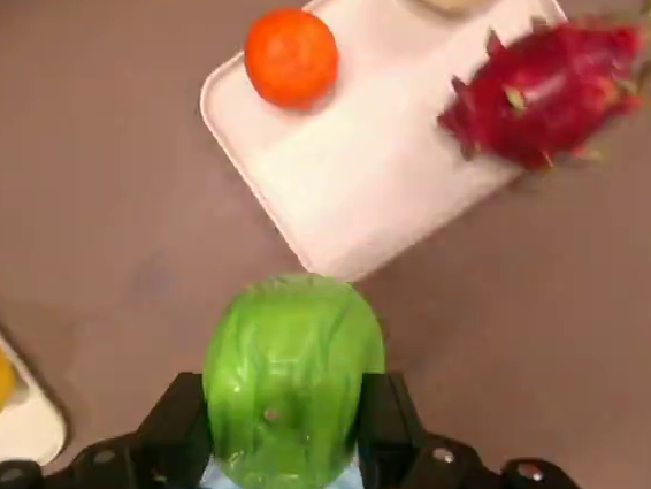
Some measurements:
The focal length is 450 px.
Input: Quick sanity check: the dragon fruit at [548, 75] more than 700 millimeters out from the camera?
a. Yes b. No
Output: b
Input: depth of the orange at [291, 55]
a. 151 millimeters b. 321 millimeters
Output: b
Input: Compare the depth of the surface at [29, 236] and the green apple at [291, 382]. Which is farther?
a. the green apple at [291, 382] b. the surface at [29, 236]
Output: b
